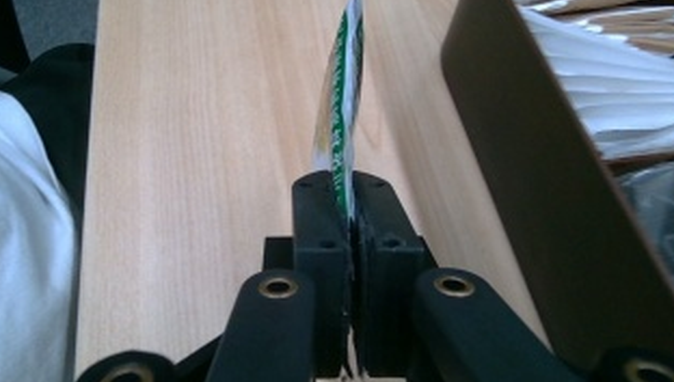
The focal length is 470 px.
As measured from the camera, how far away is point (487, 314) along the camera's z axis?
67mm

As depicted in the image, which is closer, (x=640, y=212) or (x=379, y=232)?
(x=379, y=232)

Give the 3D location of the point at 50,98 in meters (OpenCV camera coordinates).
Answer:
(-0.159, -0.051, 0.246)

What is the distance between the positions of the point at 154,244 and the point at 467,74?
14.9cm

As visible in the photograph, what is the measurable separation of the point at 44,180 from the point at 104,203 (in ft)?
0.161

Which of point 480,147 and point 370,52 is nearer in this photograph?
point 480,147

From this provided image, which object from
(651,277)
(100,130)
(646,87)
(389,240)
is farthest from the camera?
(100,130)

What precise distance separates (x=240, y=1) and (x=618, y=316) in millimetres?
221

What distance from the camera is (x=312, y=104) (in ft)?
0.713

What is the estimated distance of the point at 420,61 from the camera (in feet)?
0.779

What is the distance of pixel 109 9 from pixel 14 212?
120 mm

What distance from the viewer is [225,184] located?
19.3cm

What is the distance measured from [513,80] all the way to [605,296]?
0.256 ft

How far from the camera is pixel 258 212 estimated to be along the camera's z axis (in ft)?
0.616

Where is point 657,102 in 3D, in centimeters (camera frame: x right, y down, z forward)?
(10.6, -3.0, 16.3)

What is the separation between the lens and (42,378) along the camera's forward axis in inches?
6.42

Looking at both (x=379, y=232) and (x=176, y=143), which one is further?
(x=176, y=143)

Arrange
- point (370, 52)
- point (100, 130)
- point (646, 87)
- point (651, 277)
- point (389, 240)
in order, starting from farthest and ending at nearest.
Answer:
point (370, 52) → point (100, 130) → point (646, 87) → point (651, 277) → point (389, 240)

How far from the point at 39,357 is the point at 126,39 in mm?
152

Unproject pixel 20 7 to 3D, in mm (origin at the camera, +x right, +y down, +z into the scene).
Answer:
(-708, -411, 978)

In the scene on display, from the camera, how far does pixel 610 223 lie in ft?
0.448

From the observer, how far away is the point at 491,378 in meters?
0.055

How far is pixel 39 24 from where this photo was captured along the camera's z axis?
37.79 inches
